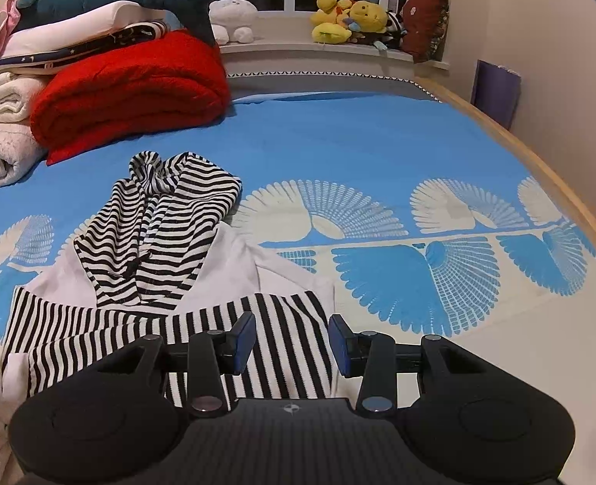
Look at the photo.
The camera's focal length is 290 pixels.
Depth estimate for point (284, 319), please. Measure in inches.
approximately 11.0 in
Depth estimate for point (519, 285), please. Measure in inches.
approximately 13.2 in
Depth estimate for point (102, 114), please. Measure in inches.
approximately 21.6 in
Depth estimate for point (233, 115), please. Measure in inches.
approximately 27.9 in
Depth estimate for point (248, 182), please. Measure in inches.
approximately 19.2 in
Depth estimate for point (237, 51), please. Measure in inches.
approximately 36.5 in
